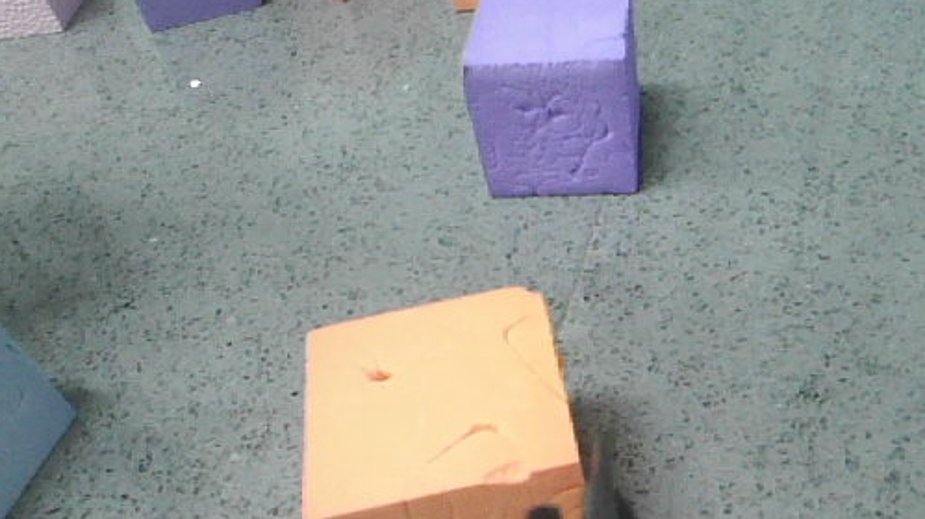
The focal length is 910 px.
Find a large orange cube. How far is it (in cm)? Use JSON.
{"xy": [440, 427], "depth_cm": 21.5}
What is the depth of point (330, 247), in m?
0.354
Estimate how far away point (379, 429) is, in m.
0.217
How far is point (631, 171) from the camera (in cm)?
34.6
